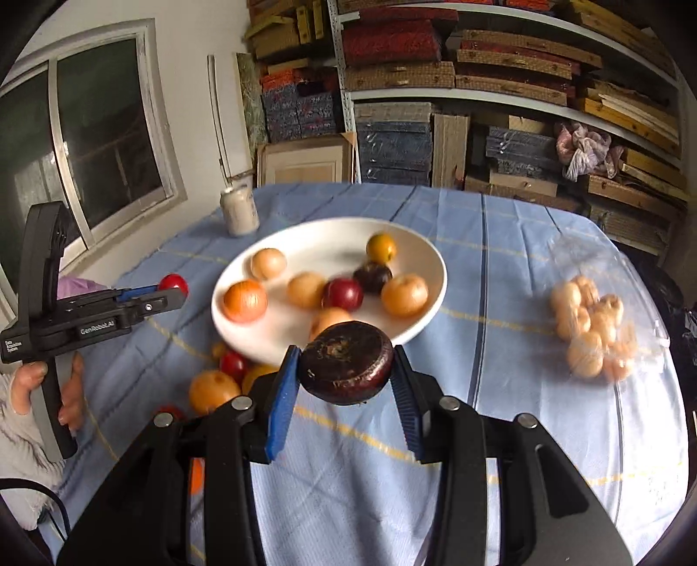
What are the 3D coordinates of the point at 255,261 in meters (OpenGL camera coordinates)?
(-0.110, 0.032, -0.316)

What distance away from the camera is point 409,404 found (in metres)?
0.08

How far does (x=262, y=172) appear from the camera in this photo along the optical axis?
1498 millimetres

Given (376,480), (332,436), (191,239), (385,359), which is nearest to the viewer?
(385,359)

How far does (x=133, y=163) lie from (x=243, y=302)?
1.39 m

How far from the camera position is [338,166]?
50.74 inches

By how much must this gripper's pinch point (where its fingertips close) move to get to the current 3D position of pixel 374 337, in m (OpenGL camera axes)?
(0.012, 0.014, 0.015)

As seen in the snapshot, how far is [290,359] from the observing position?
107 millimetres

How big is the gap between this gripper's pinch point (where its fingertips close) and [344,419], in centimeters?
8.6

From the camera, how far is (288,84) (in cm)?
125.4

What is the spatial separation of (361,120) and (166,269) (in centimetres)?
121.1

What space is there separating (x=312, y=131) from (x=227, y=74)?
2.212 ft

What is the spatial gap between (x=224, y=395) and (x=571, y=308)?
1.075ft

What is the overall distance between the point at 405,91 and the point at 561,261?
3.837ft

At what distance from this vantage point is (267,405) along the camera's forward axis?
0.08m

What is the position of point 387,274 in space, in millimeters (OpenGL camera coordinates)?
(44, 12, -277)

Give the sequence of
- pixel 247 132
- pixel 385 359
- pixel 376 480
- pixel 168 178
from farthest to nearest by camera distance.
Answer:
1. pixel 247 132
2. pixel 168 178
3. pixel 376 480
4. pixel 385 359

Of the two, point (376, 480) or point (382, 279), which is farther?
point (382, 279)

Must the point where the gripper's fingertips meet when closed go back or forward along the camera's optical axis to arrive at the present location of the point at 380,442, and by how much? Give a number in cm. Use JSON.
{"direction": "forward", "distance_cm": 3.7}

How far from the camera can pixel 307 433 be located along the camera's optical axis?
0.584 ft

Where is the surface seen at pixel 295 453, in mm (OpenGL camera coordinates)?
(-36, -122, -165)

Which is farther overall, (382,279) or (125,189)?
(125,189)

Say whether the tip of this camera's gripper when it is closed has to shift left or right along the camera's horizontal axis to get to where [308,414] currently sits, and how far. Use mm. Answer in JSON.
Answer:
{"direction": "left", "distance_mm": 30}

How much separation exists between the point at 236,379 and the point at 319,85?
5.677ft

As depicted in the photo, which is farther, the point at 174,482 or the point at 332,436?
the point at 332,436

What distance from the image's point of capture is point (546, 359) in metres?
0.19

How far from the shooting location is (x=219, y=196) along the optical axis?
1393 millimetres
